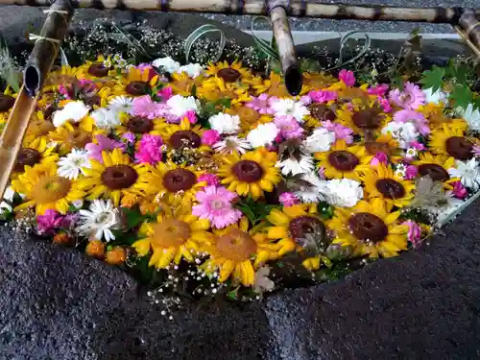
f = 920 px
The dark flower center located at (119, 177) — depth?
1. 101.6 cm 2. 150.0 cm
2
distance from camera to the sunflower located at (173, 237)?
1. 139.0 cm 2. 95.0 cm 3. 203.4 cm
1
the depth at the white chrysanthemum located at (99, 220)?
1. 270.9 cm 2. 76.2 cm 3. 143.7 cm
3
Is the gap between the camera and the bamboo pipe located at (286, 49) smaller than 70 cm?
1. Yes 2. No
2
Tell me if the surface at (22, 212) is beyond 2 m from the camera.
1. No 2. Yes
1
